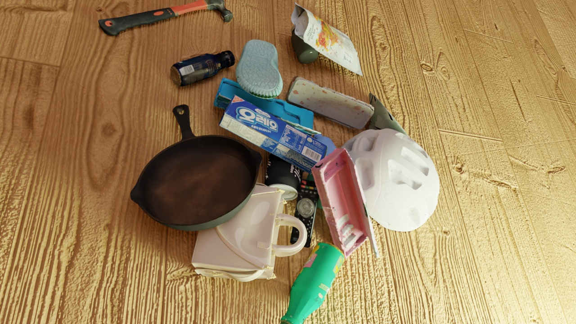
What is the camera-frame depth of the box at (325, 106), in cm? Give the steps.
Edge pixels: (289, 87), (369, 119)
Actual size parallel to the image plane ≈ 22.5 cm
Apparent size = √((369 - 289)² + (119 - 87)²) = 86 px
Focal length ≈ 410 px
Depth = focal length × actual size / apparent size = 410 × 22.5 / 86 = 107.3 cm
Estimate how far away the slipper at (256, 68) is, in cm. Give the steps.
Edge pixels: (259, 39), (259, 97)
Actual size parallel to the image plane ≈ 14.3 cm
Apparent size = 97 - 39 = 58 px
Depth = focal length × actual size / apparent size = 410 × 14.3 / 58 = 101.1 cm
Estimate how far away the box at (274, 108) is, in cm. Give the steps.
Edge pixels: (214, 98), (320, 133)
Actual size parallel to the image plane ≈ 26.1 cm
Apparent size = √((320 - 214)² + (133 - 98)²) = 112 px
Depth = focal length × actual size / apparent size = 410 × 26.1 / 112 = 95.5 cm
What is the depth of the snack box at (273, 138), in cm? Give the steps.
Edge pixels: (225, 109), (320, 160)
Actual size parallel to the image plane ≈ 22.5 cm
Apparent size = √((320 - 225)² + (160 - 109)²) = 108 px
Depth = focal length × actual size / apparent size = 410 × 22.5 / 108 = 85.4 cm
